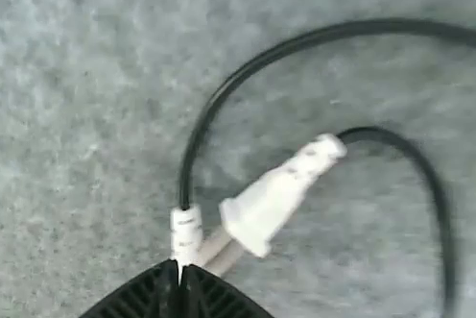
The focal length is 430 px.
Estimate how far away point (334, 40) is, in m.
0.12
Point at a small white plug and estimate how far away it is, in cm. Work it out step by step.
Pixel: (253, 215)
Edges: (235, 239), (311, 142)
Size in pixels = √((311 - 235)² + (239 - 142)²) = 123 px
Actual size ≈ 3.8 cm
Distance from the camera = focal length · actual size / size in pixels = 430 · 3.8 / 123 = 13.3 cm
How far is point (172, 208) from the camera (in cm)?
14.6
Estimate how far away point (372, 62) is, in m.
0.12
